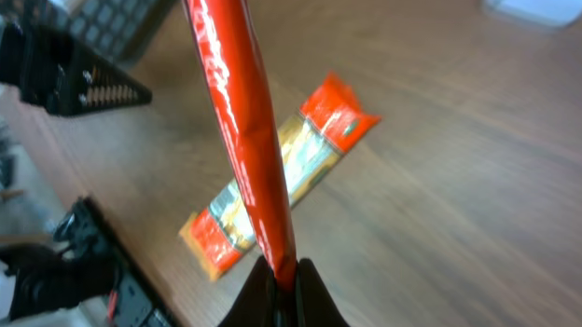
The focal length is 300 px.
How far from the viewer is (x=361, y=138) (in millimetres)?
382

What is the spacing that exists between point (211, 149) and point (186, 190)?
76mm

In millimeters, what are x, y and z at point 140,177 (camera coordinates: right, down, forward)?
(-256, 24, 511)

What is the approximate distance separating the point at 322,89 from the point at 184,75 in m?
0.258

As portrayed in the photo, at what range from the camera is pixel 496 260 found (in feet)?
1.029

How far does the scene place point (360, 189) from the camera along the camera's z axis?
374 mm

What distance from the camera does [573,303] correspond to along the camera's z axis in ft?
0.945

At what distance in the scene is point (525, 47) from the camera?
330mm

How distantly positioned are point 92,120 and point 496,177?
0.660 meters

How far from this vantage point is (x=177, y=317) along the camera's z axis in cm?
44.8

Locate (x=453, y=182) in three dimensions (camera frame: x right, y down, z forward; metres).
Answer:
(0.182, 0.021, 0.338)

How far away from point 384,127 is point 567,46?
0.200 m

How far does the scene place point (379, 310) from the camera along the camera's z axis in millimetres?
348

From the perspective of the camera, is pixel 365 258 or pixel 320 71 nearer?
pixel 365 258

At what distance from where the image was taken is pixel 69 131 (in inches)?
23.48

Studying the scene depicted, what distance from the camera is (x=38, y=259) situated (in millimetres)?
362

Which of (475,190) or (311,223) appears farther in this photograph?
(311,223)

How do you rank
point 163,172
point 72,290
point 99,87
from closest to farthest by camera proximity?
1. point 99,87
2. point 72,290
3. point 163,172

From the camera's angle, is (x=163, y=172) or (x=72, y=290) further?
(x=163, y=172)

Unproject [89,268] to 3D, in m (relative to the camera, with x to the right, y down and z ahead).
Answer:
(-0.287, 0.150, 0.425)

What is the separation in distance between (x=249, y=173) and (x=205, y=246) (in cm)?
36.5

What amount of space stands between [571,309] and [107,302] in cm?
58.8

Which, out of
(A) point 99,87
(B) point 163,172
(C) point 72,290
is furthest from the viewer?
(B) point 163,172
